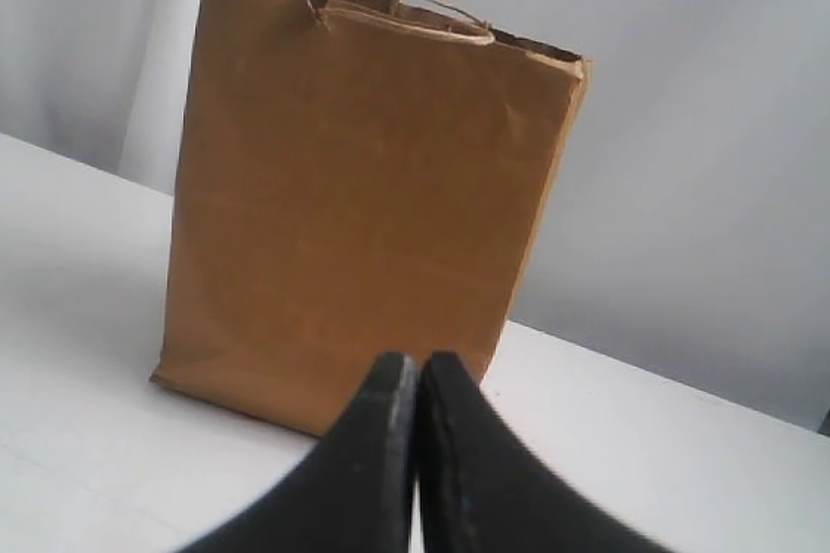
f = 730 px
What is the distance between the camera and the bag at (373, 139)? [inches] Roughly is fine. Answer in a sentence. The bag at (373, 139) is at a depth of 15 inches.
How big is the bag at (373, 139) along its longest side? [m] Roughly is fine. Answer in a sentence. Based on the photo, the length of the bag at (373, 139) is estimated at 0.30 metres.
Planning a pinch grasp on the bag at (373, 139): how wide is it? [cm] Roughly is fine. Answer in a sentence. Width-wise, the bag at (373, 139) comes in at 20 centimetres.
